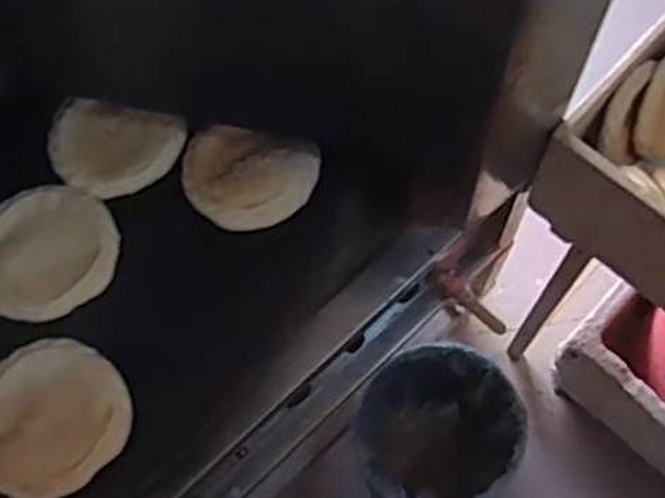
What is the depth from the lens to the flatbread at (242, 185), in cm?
78.7
